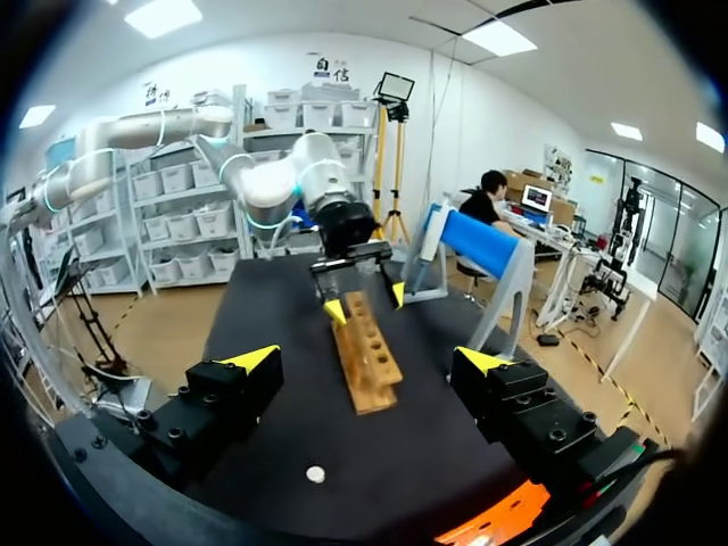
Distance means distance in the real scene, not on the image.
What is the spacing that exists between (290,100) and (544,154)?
4.059m

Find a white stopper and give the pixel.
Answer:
[315, 473]

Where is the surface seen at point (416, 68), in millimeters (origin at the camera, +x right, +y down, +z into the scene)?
(555, -2276, 2044)

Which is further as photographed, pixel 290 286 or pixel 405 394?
pixel 290 286

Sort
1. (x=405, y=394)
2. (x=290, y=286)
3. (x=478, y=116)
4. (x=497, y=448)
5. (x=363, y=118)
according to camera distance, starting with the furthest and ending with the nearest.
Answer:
(x=478, y=116) → (x=363, y=118) → (x=290, y=286) → (x=405, y=394) → (x=497, y=448)

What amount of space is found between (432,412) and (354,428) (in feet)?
0.429

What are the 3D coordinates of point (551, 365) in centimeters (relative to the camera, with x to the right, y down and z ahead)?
(129.5, 71.1, 122.9)

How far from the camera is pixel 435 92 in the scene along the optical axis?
87.65 inches

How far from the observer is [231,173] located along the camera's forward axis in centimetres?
48.6

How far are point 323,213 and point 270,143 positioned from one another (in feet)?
7.028

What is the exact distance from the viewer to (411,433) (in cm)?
29.8

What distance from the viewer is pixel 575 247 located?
1254mm

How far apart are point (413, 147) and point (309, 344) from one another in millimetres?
2570

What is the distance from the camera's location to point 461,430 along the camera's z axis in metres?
0.295

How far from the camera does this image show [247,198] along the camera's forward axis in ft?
1.284

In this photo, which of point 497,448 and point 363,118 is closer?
point 497,448

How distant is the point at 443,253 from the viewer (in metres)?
0.600

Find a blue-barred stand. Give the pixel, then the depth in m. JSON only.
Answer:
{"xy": [478, 243], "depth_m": 0.380}

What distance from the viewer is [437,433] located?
29.4cm

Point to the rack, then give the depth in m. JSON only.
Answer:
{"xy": [366, 354], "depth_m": 0.360}
